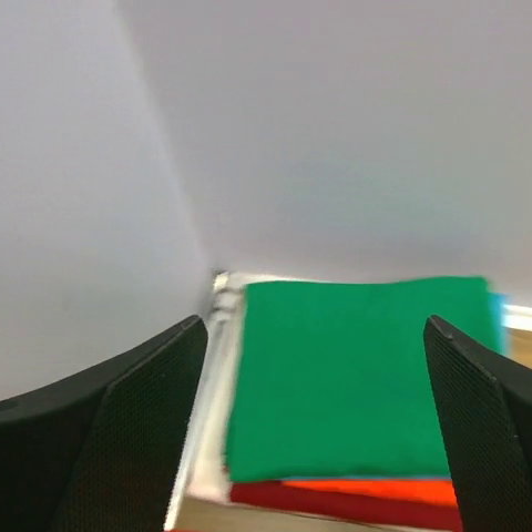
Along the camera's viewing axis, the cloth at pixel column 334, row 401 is 419 millimeters out.
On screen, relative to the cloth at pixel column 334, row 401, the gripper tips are higher.
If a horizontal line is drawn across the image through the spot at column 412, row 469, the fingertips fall above it.
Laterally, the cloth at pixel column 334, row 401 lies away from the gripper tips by 9 millimeters to the right.
